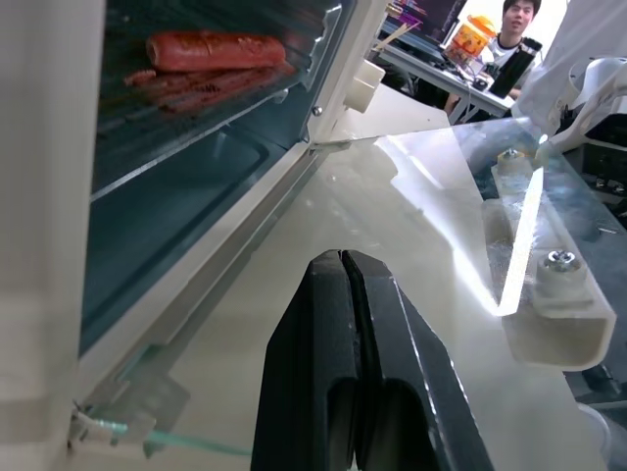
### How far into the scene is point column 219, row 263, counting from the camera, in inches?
8.4 in.

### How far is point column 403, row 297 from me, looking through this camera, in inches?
2.9 in.

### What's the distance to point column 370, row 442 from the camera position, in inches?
2.5 in.

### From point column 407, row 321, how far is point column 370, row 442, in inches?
0.8 in.

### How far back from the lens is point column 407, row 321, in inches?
2.7 in.

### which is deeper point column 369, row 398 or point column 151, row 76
Point column 151, row 76.

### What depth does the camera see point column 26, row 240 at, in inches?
2.9 in.

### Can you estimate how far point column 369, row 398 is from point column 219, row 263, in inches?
6.4 in.

